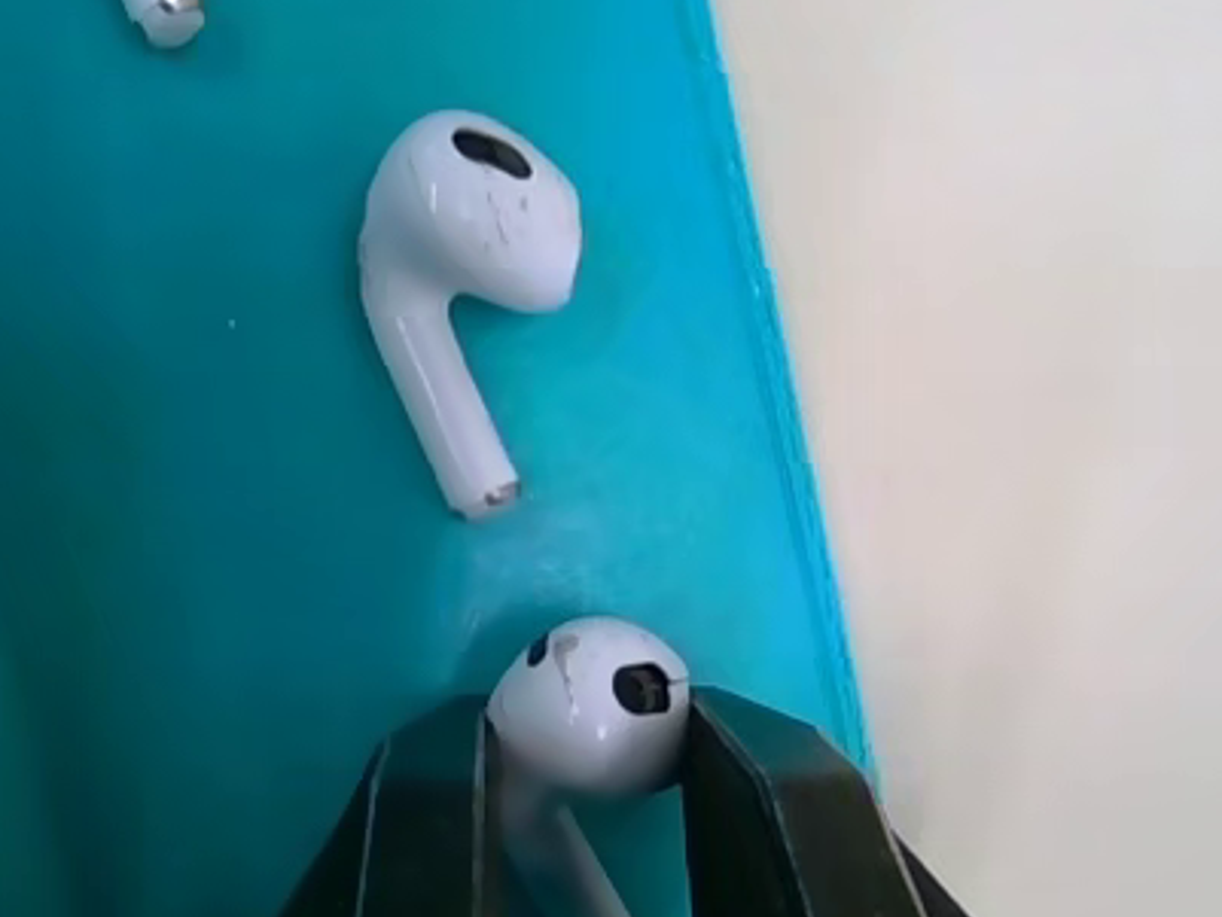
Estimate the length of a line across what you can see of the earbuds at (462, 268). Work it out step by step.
True size ≈ 2.6 cm
Edge pixels: (417, 432), (502, 127)
Size in pixels = √((502 - 417)² + (432 - 127)²) = 317 px
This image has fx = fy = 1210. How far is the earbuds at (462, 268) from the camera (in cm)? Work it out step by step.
Depth = focal length × true size / size in pixels = 1210 × 2.6 / 317 = 9.9 cm
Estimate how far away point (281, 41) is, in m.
0.108
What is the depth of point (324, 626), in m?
0.110
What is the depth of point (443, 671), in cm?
11.2
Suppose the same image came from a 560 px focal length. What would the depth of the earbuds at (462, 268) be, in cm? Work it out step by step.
Depth = focal length × true size / size in pixels = 560 × 2.6 / 317 = 4.6 cm
